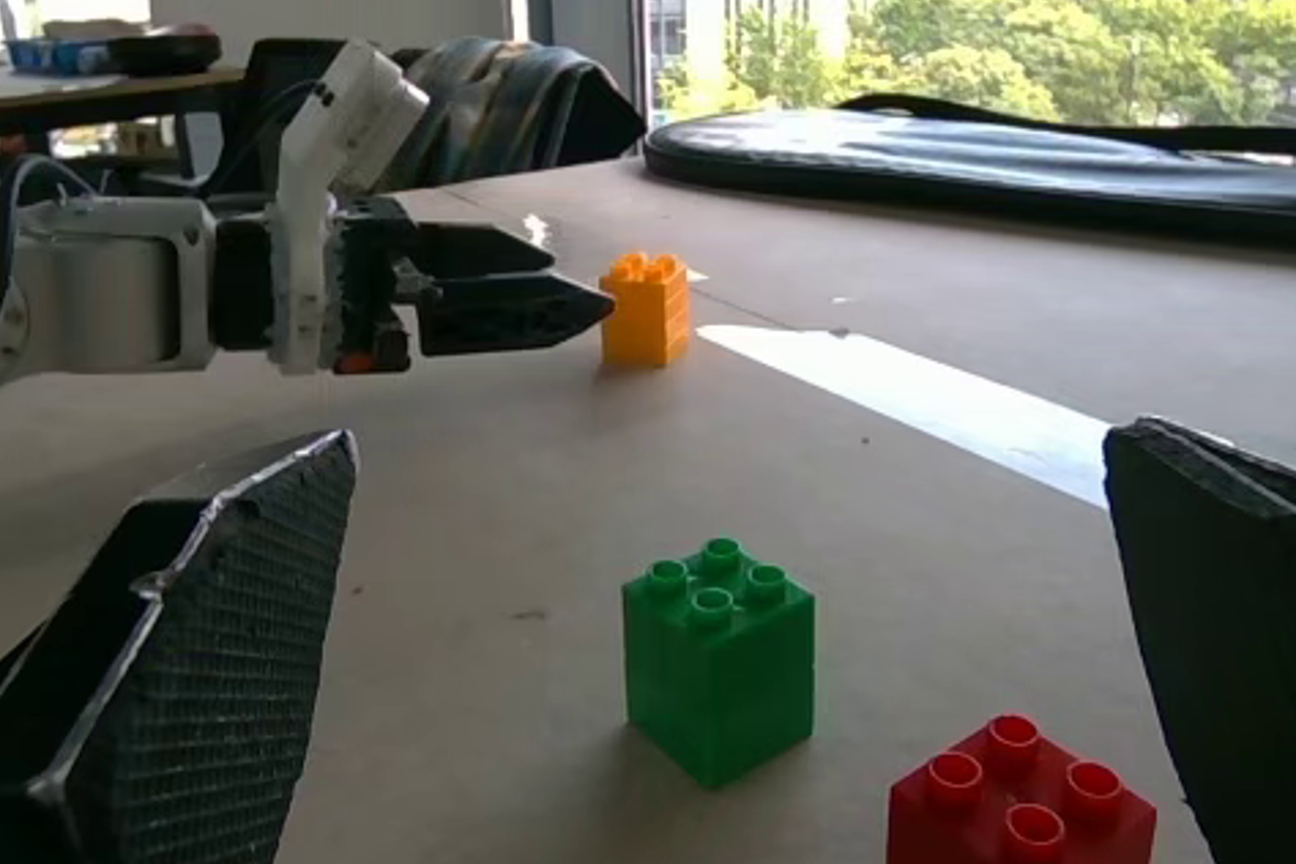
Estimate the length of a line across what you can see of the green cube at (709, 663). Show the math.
True span ≈ 4.1 cm
Edges: (627, 663), (813, 663)
Span in the image = 813 - 627 = 186 px
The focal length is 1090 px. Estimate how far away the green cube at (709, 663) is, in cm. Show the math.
Depth = focal length · true span / span in the image = 1090 · 4.1 / 186 = 24.0 cm
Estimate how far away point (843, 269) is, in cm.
57.9
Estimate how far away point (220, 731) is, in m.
0.07
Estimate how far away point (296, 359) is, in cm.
36.3
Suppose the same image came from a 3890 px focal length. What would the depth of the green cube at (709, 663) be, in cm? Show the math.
Depth = focal length · true span / span in the image = 3890 · 4.1 / 186 = 85.7 cm
